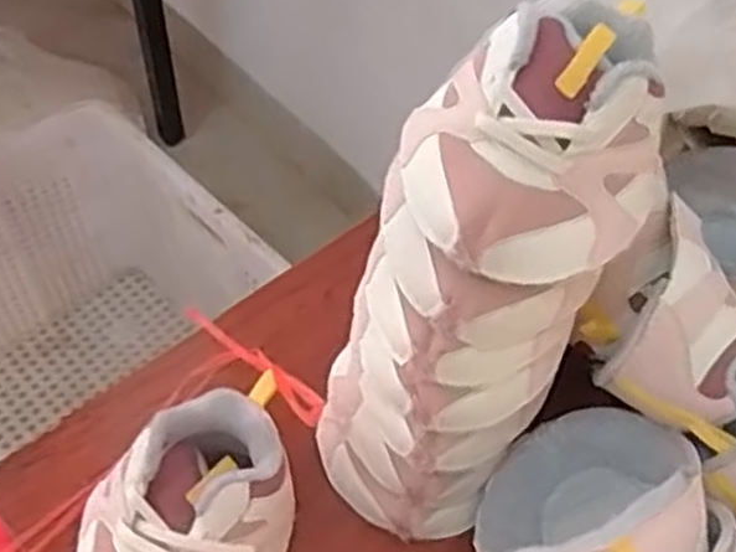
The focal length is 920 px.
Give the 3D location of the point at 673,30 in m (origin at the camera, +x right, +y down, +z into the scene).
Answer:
(0.152, -0.122, 0.454)

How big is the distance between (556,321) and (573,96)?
0.357ft

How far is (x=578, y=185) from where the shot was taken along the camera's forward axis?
0.390 metres

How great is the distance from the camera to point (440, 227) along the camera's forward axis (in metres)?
0.392

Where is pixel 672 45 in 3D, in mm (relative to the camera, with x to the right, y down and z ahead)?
(152, -115, 457)

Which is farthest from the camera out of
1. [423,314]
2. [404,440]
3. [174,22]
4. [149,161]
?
[174,22]

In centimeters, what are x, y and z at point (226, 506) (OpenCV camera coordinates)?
(-7.1, 11.5, 45.5)

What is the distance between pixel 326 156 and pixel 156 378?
0.846 metres

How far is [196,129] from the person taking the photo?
1.413m

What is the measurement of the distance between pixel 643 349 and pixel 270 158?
1.017 m

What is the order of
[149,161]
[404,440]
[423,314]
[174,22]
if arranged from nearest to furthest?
1. [423,314]
2. [404,440]
3. [149,161]
4. [174,22]

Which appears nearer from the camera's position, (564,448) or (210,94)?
(564,448)

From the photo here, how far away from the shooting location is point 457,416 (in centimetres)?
44.0

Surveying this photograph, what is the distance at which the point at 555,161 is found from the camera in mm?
386

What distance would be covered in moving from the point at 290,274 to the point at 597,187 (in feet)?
0.891

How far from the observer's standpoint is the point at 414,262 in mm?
419

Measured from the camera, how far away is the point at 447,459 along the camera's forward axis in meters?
0.457

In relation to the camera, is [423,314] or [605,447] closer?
[423,314]

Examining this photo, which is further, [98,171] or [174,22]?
[174,22]

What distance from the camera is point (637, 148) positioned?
1.318 ft

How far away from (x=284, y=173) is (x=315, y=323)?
82.5 centimetres

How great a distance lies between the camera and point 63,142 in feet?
3.327
